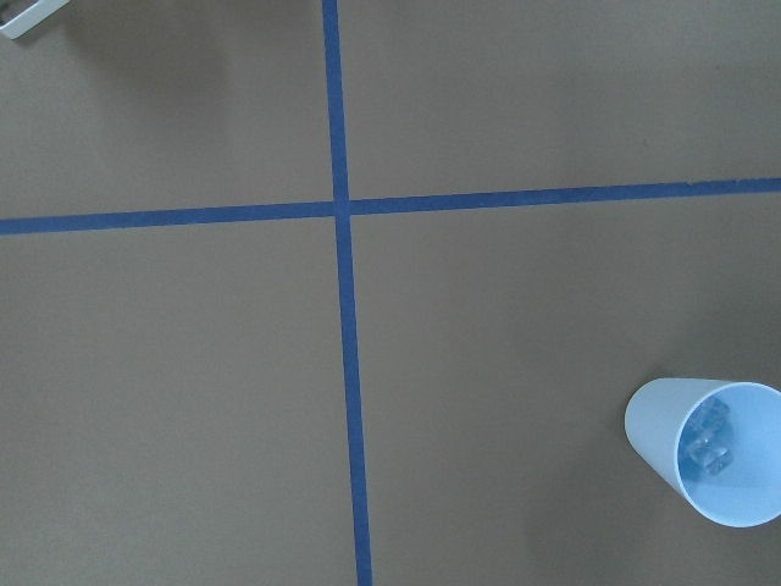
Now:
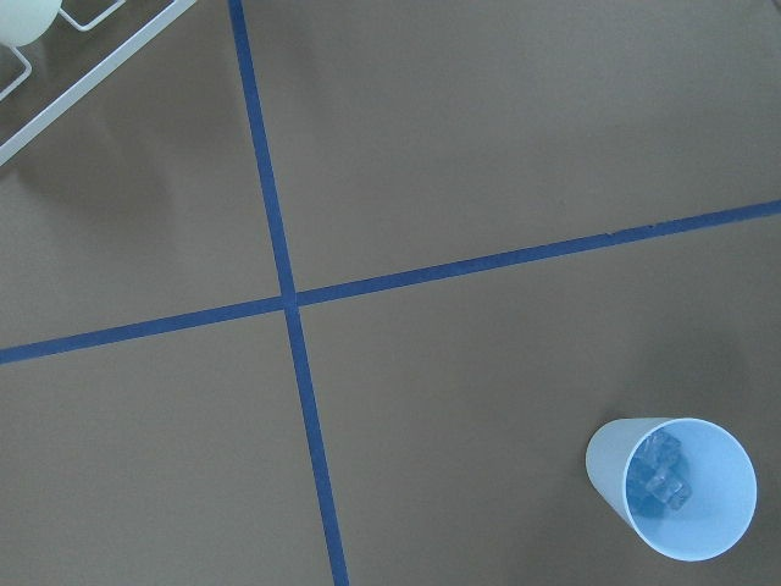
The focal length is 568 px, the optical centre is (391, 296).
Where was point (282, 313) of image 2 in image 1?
[332, 219]
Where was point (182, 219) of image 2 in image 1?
[237, 103]
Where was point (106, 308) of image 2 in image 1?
[148, 188]
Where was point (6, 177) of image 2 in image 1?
[52, 31]
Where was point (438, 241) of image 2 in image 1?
[508, 165]
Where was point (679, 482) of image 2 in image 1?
[722, 448]
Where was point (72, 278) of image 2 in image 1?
[114, 152]
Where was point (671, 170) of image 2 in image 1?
[767, 123]
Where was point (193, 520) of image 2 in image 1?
[216, 419]
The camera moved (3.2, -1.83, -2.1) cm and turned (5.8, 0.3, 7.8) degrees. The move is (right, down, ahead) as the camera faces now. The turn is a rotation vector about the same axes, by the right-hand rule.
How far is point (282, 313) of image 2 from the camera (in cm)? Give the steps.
In image 1: (332, 219)
Lens distortion: small
Without the rotation = (332, 219) rotated by (-5.8, -0.3, -7.8) degrees = (324, 286)
Parallax in x = 324 - 282 = 42 px
Pixels from centre = 324 - 391 = -67 px
Depth = (focal length * move right - pixels from centre * move ahead) / parallax = (568 * 3.2 - (-67) * (-2.1)) / 42 = (1817.6 - 140.7) / 42 = 1676.9 / 42 = 39.9 cm
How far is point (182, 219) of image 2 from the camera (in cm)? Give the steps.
In image 1: (237, 103)
Lens distortion: small
Without the rotation = (237, 103) rotated by (-5.8, -0.3, -7.8) degrees = (218, 187)
Parallax in x = 218 - 182 = 36 px
Pixels from centre = 218 - 391 = -173 px
Depth = (focal length * move right - pixels from centre * move ahead) / parallax = (568 * 3.2 - (-173) * (-2.1)) / 36 = (1817.6 - 363.3) / 36 = 1454.3 / 36 = 40.4 cm
